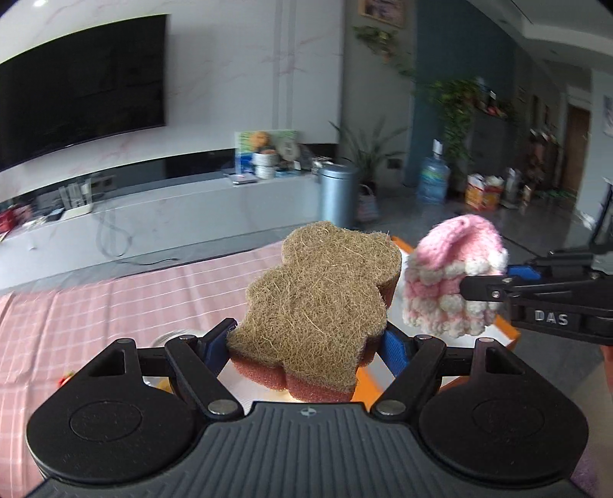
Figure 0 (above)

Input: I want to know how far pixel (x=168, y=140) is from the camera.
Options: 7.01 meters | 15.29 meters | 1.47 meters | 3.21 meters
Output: 1.47 meters
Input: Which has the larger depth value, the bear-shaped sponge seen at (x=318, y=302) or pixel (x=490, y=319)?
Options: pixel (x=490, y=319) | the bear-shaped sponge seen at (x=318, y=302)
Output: pixel (x=490, y=319)
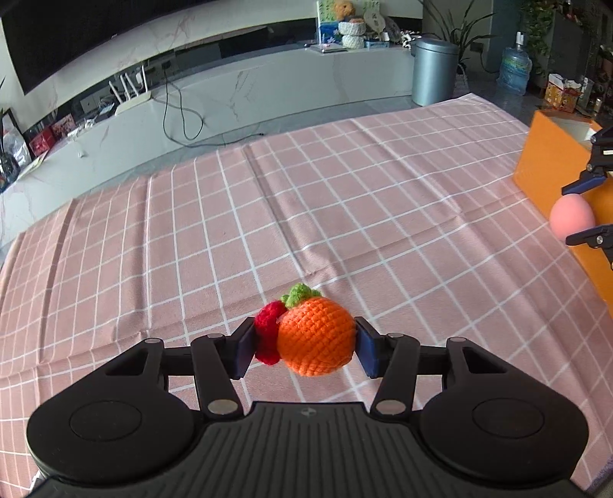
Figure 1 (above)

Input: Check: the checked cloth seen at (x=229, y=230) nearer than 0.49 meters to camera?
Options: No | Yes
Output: Yes
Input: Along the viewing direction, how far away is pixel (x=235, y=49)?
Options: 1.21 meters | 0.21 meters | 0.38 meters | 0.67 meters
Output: 1.21 meters
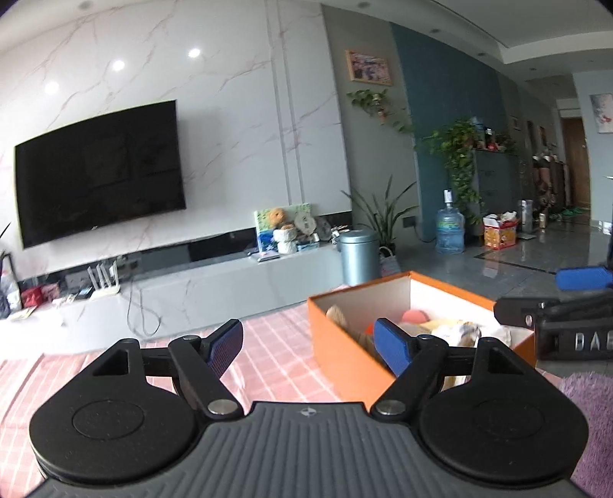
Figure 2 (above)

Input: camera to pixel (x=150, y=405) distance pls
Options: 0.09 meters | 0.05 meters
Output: 0.05 meters
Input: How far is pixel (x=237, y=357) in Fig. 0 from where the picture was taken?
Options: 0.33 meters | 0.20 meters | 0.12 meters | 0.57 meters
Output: 0.12 meters
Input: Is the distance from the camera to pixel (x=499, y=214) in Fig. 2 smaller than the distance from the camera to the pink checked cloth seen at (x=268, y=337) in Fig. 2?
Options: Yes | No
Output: No
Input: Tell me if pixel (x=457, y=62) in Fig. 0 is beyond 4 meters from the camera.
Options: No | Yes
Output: No
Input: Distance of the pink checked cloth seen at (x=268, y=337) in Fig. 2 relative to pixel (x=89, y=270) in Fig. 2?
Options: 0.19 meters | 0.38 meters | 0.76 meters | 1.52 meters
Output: 1.52 meters
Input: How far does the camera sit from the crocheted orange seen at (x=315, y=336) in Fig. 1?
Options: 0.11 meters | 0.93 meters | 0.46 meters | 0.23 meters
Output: 0.11 meters
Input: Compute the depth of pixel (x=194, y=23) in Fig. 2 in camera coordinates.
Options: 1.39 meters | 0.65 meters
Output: 1.39 meters
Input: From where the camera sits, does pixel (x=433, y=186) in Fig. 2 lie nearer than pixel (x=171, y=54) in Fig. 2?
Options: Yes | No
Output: No
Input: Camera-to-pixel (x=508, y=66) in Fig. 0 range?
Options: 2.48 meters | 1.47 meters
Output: 2.48 meters
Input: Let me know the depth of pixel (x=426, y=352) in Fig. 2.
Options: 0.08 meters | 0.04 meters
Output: 0.08 meters
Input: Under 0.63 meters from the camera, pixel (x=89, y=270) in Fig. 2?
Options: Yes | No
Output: No
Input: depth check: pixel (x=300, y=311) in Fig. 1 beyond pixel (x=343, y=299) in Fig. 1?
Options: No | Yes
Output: No
